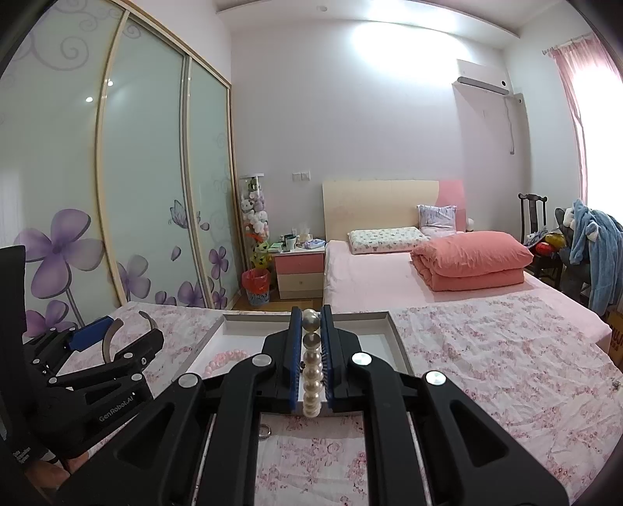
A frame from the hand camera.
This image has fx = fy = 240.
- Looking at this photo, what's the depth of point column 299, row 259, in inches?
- 82.6 in
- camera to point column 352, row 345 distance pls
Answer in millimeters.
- 85 mm
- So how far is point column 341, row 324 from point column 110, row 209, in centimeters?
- 112.3 cm
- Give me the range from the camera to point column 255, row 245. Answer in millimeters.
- 2308 mm
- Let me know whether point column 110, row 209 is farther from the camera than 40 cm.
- Yes
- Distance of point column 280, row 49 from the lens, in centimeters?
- 191.4 cm
